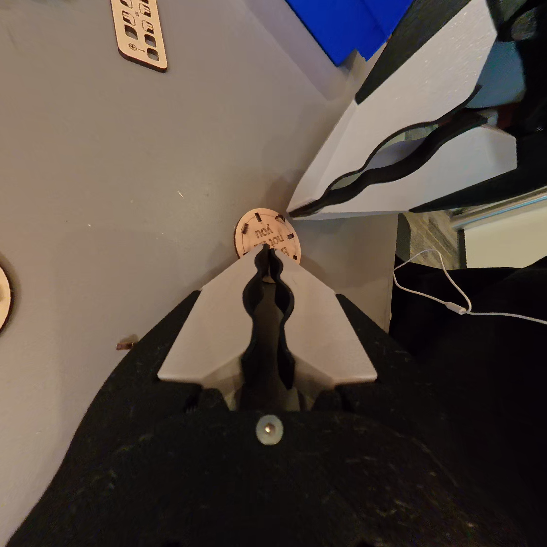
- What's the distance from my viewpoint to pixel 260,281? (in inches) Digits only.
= 4.1
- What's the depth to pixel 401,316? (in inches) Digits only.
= 9.0
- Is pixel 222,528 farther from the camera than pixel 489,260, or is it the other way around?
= pixel 489,260
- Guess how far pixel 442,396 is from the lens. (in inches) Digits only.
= 6.6
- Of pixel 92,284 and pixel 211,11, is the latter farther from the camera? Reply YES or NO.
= YES.
